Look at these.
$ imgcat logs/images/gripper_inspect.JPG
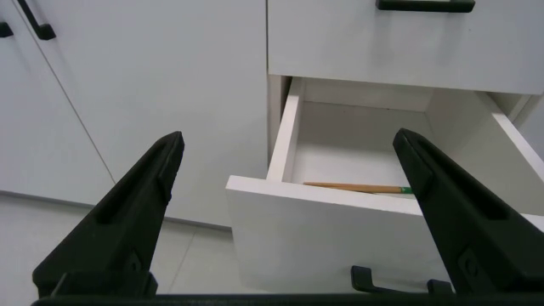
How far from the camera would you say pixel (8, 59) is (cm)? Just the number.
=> 46.6
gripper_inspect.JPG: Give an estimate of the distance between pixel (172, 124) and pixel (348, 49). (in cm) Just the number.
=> 31.6
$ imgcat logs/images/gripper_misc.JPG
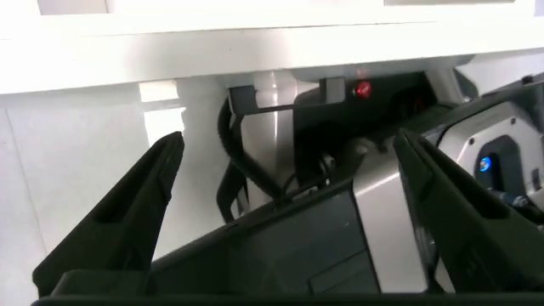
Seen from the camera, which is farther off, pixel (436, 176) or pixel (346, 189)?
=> pixel (346, 189)
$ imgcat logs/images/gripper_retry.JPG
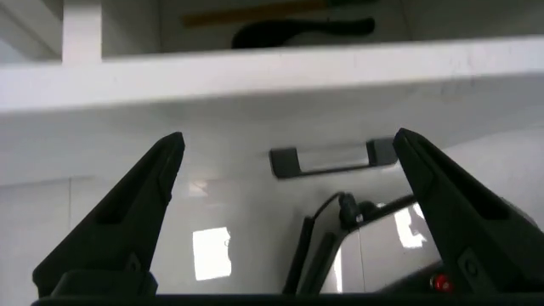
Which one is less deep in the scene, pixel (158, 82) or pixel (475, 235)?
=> pixel (475, 235)
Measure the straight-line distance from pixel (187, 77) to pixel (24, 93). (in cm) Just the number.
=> 7.9
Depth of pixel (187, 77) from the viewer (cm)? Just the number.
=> 14.1
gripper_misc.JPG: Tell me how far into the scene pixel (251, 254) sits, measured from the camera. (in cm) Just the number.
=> 22.7
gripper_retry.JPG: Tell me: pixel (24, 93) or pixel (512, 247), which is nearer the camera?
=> pixel (512, 247)
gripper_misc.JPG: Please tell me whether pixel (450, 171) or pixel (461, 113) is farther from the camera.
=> pixel (461, 113)
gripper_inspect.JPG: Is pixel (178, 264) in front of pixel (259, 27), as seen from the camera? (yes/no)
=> no
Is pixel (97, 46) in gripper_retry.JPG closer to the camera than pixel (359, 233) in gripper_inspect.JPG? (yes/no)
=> yes
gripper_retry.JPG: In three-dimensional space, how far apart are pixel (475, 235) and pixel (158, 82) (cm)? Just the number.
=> 14.2
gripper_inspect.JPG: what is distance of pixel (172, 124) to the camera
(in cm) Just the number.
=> 48.9
